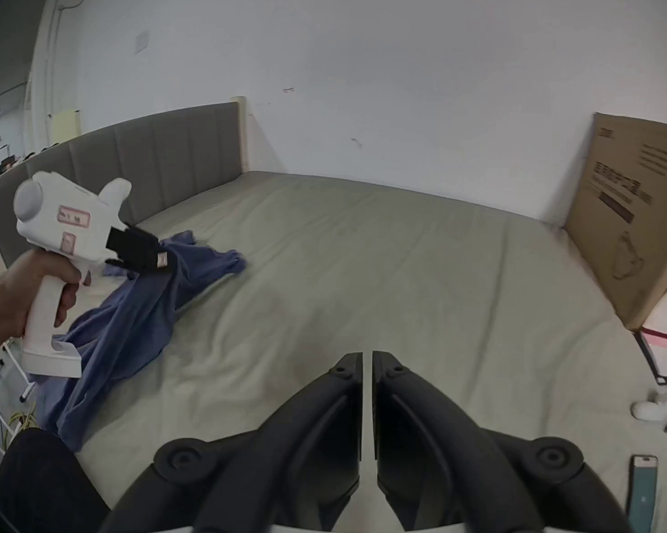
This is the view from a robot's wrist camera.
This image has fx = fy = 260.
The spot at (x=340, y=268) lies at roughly five hundred twenty-seven millimetres from the camera.
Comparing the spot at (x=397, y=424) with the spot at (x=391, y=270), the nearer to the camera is the spot at (x=397, y=424).
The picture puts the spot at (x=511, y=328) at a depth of three hundred seventy-five millimetres.
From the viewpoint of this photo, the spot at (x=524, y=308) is four hundred eleven millimetres away.
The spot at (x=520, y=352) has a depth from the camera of three hundred thirty-one millimetres.
